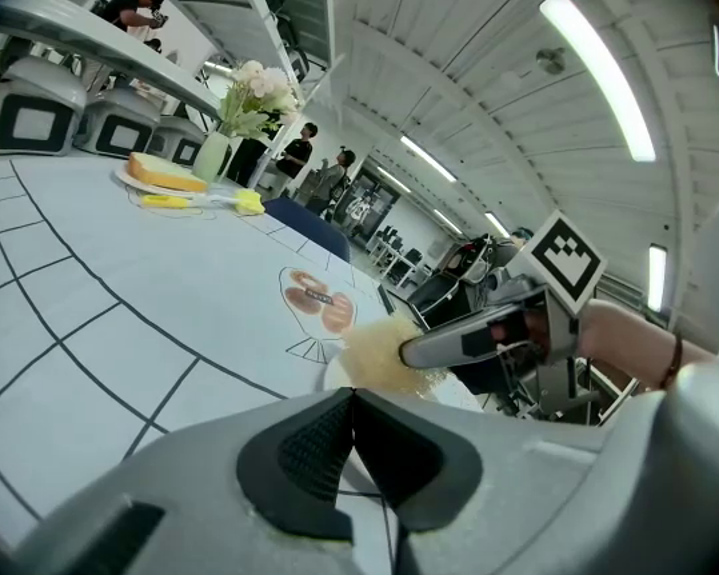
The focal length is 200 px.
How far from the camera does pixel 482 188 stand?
3457mm

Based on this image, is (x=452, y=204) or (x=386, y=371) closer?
(x=386, y=371)

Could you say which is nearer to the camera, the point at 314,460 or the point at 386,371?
the point at 314,460

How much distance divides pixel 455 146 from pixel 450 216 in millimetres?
1671

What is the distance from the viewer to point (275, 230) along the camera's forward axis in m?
0.421

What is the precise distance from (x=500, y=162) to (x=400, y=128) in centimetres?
204.8

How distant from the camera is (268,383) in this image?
0.409ft

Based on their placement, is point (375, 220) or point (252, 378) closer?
point (252, 378)

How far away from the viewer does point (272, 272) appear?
0.850 feet

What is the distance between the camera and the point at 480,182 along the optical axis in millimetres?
3279

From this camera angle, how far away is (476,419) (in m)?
0.063

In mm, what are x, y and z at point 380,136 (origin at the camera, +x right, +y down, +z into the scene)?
(491, -3341, 3857)

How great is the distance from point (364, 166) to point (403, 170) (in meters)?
0.874

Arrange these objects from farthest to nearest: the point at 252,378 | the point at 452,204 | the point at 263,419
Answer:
1. the point at 452,204
2. the point at 252,378
3. the point at 263,419

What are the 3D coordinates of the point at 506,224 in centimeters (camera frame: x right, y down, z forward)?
(335.1, -143.4, 394.1)

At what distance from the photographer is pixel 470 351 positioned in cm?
14.4

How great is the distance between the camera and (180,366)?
0.300 feet

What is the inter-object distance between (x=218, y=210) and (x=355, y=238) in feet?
14.230

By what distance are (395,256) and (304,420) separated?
4433 millimetres

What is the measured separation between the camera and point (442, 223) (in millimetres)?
4343

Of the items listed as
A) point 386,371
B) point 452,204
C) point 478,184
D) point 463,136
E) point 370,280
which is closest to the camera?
point 386,371

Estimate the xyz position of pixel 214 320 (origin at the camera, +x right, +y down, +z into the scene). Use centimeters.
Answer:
(-11.4, 2.6, 13.6)

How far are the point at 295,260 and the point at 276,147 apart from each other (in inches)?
62.46
